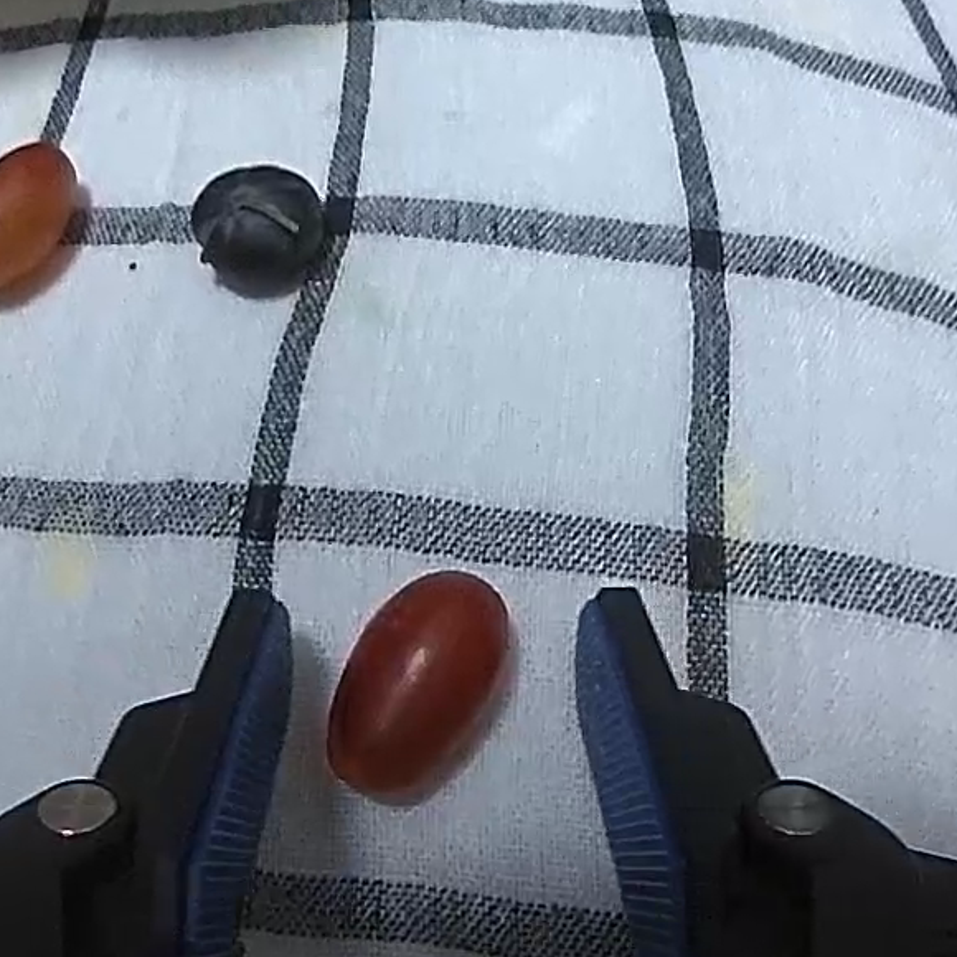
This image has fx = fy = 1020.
Q: Which way should I slide the crop box to centre the checked cloth at (832, 231), right or left?
A: Right.
Q: Panning which way, right or left, would be sensible if you want the checked cloth at (832, 231) centred in the shot?
A: Right.
